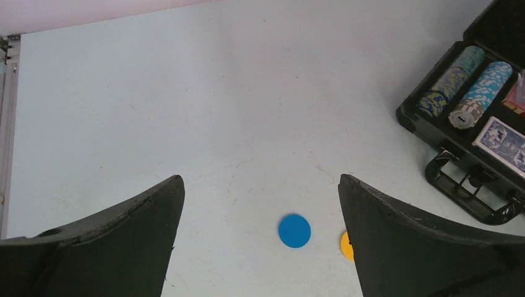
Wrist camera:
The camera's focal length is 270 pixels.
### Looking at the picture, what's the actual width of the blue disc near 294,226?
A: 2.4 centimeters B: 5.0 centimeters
B

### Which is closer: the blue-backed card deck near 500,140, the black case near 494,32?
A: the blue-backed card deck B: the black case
A

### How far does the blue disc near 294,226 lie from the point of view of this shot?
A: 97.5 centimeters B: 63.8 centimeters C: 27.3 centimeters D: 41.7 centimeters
D

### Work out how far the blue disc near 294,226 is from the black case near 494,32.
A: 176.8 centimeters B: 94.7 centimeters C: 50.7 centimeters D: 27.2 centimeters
C

